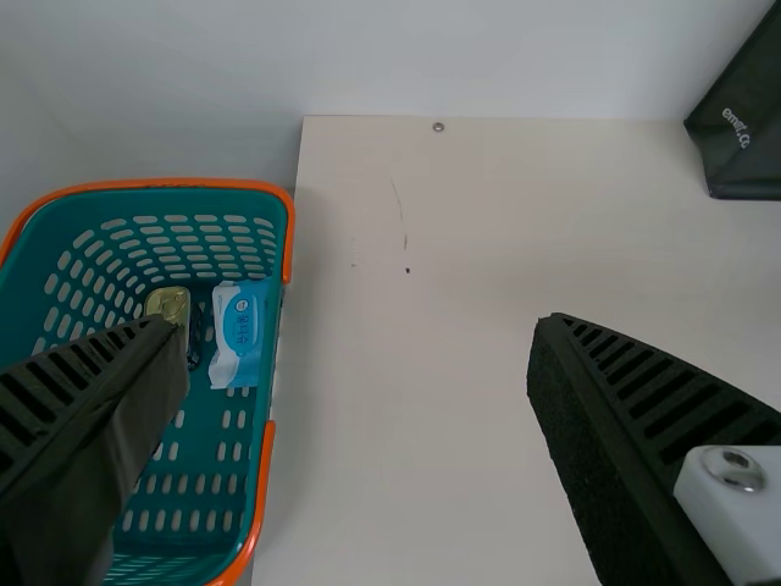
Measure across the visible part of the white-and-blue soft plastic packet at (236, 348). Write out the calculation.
True span ≈ 12.8 cm
Edge pixels: (235, 386), (240, 282)
Apparent span = √((240 − 235)² + (386 − 282)²) = 104 px
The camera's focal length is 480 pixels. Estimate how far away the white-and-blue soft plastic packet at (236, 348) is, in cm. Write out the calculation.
Depth = focal length × true span / apparent span = 480 × 12.8 / 104 = 59.1 cm
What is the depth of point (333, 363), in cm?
45.5
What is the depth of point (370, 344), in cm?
46.4
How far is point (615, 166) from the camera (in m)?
0.57
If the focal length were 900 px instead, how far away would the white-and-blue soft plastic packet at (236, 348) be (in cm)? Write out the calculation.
Depth = focal length × true span / apparent span = 900 × 12.8 / 104 = 110.8 cm
